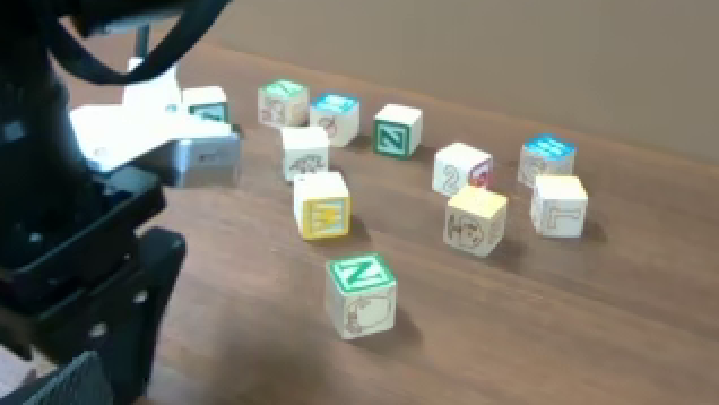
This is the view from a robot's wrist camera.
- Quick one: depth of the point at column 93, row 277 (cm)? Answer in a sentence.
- The point at column 93, row 277 is at a depth of 28.3 cm.
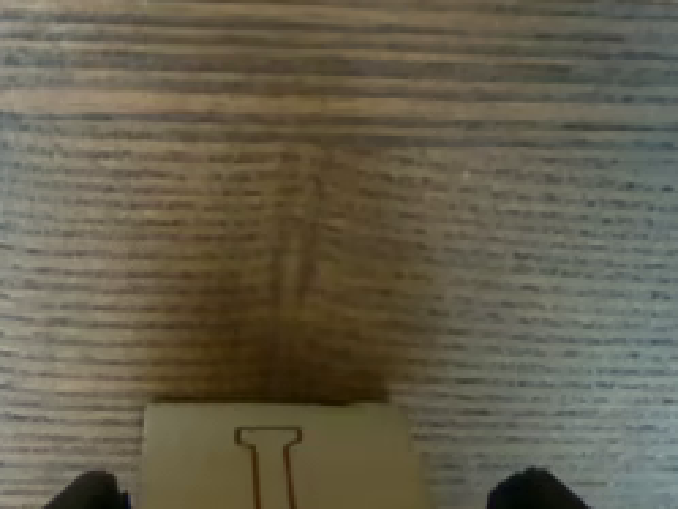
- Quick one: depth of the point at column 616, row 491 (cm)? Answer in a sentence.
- The point at column 616, row 491 is at a depth of 12.4 cm.
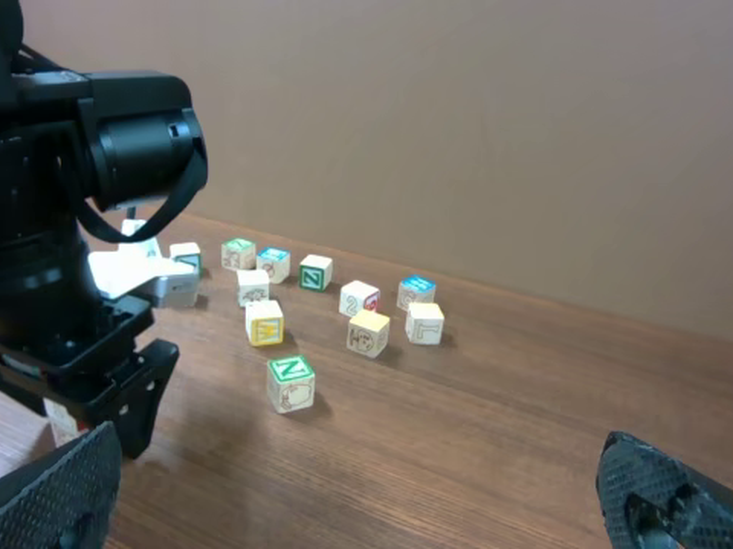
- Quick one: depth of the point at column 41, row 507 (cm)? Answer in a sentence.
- The point at column 41, row 507 is at a depth of 7.1 cm.
